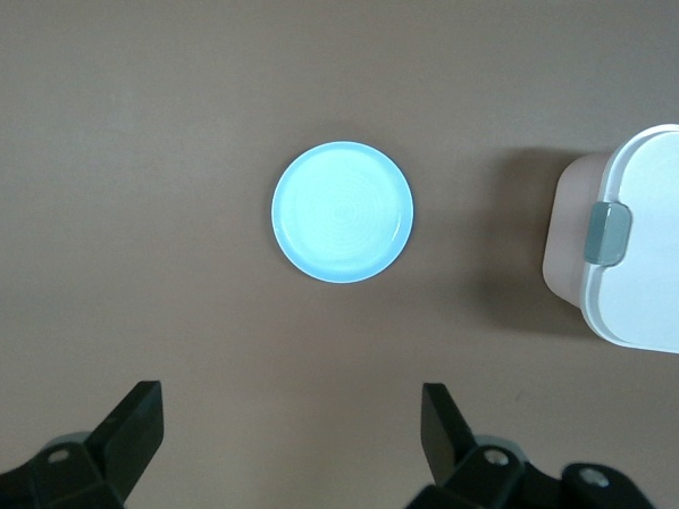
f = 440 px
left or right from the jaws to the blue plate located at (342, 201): right
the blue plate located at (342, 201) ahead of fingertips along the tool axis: 43.5 centimeters
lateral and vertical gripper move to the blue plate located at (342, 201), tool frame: 4.0 centimeters to the right, 7.7 centimeters up
